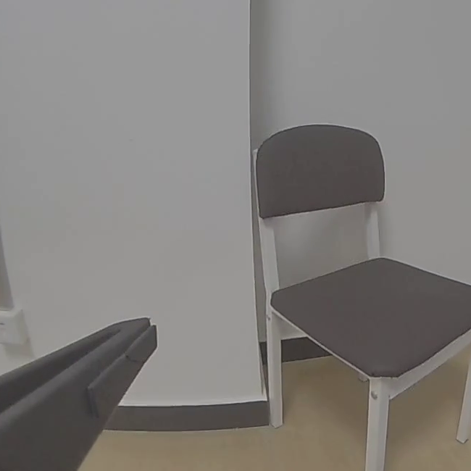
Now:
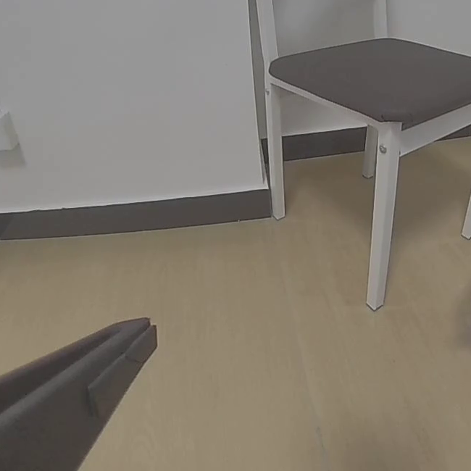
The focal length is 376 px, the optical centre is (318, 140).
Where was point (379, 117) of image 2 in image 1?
[369, 372]
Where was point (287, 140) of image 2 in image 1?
[286, 345]
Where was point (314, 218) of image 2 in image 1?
[310, 427]
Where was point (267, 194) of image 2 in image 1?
[265, 405]
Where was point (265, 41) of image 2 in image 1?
[267, 273]
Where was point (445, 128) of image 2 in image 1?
[431, 365]
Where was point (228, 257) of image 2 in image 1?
[226, 465]
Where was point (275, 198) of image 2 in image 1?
[273, 408]
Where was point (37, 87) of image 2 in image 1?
[52, 292]
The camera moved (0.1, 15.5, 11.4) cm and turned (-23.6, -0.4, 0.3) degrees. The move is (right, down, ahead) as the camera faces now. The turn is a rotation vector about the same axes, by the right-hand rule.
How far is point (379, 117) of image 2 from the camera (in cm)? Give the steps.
Match in image 1: (369, 372)
Lens distortion: too large to triangulate
Estimated depth: about 52.0 cm
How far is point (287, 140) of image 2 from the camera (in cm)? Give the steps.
Match in image 1: (286, 345)
Lens distortion: too large to triangulate
Estimated depth: about 121.2 cm
